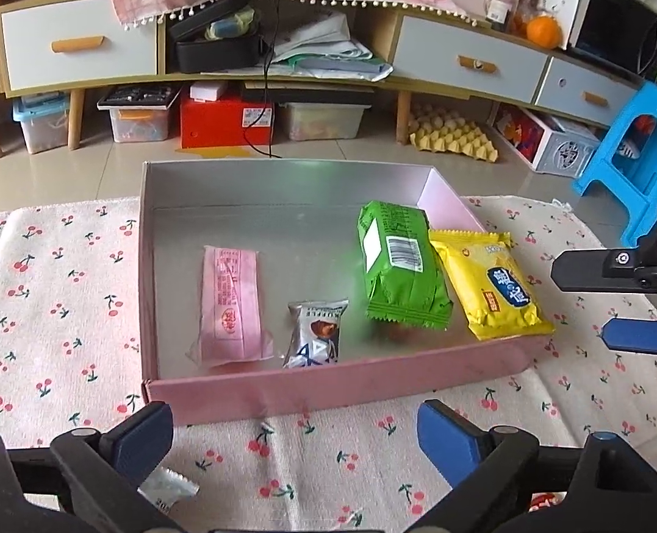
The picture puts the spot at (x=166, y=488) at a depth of 182 millimetres.
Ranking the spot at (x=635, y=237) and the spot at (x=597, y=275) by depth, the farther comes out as the spot at (x=635, y=237).
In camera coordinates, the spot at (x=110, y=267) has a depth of 292 millimetres.
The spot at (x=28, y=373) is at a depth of 220 millimetres.
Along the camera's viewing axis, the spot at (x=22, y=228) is 302 millimetres out.
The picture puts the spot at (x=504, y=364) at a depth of 275 millimetres.
